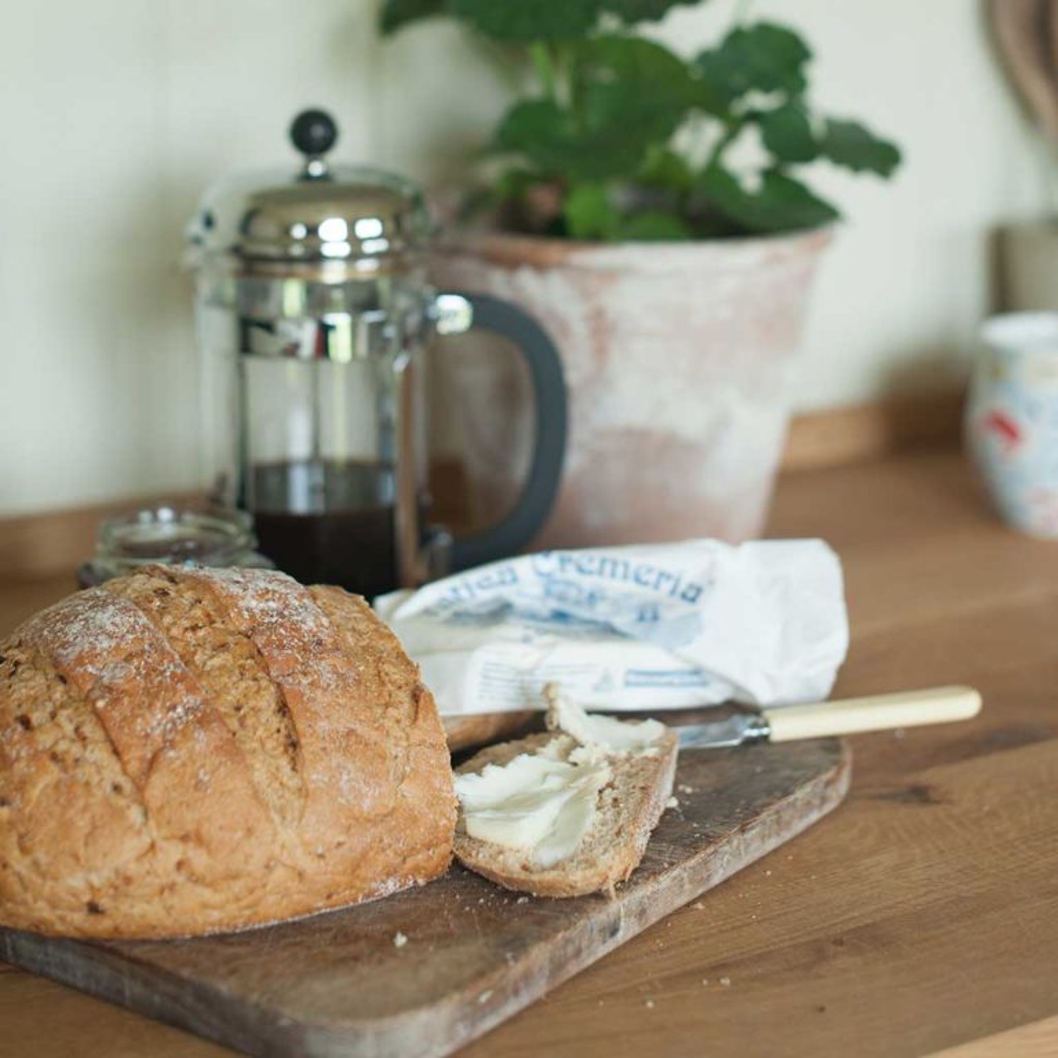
* **the french press coffee maker located at column 342, row 371 distance from the weathered pot rim located at column 626, row 252 (m):** 0.155
* **dist the butter knife located at column 830, row 717 to the slice of bread located at column 604, row 834 (m):** 0.164
* **range the terracotta plant pot located at column 639, row 379 to point column 540, row 806 (m):** 0.347
* **farther object (point column 540, row 806 | the terracotta plant pot located at column 639, row 379):** terracotta plant pot located at column 639, row 379
* **more distant of the french press coffee maker located at column 342, row 371 / the slice of bread located at column 604, row 834:** french press coffee maker
* **depth of the weathered pot rim located at column 626, row 252 (m):** 1.272
* **depth reading for the butter knife located at column 830, row 717 (m):** 1.119
* **depth reading for point column 559, row 645 (m):** 1.119
